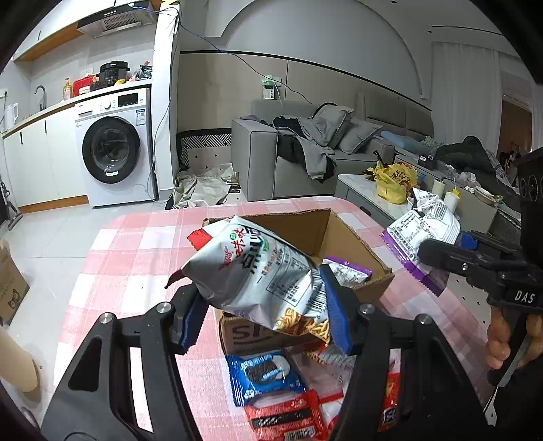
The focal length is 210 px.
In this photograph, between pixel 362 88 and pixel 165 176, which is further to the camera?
pixel 362 88

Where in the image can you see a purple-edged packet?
(346, 271)

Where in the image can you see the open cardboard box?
[343, 237]

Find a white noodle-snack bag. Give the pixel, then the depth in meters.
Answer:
(251,271), 0.109 meters

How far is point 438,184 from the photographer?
4.206 feet

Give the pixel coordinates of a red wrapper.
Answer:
[288, 419]

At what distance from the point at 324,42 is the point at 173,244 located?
310.2 cm

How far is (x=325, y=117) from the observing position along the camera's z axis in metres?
2.35

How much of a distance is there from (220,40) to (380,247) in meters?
2.58

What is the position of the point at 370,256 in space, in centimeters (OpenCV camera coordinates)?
(19.5, 8.2, 36.0)

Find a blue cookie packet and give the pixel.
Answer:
[261,373]

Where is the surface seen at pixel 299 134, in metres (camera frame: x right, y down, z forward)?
(0.352, -0.898, 2.234)

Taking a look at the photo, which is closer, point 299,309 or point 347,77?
point 299,309

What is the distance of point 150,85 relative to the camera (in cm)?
147.6

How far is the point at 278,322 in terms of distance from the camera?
114mm

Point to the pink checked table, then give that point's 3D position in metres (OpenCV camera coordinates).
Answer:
(136, 244), at (-0.376, 0.088, 0.506)

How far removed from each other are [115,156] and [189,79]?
1.18 m

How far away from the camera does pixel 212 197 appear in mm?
2123

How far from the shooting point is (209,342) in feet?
1.00

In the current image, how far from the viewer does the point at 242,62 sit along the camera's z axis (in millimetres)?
1981

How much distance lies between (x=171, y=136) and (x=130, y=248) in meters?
1.72

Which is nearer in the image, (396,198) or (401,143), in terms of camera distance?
(396,198)

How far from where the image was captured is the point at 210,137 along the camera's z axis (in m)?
2.41
